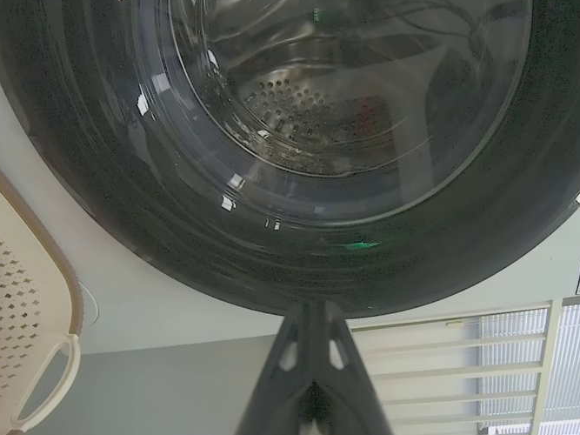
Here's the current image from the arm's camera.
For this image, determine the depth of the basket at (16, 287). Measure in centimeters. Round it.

Around 50 cm

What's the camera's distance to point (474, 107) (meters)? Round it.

Around 0.38 m

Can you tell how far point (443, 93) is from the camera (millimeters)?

Around 395 mm

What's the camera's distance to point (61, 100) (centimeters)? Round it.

Around 37 cm

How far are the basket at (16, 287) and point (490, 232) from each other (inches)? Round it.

Around 21 in

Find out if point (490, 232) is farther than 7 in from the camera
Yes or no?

Yes

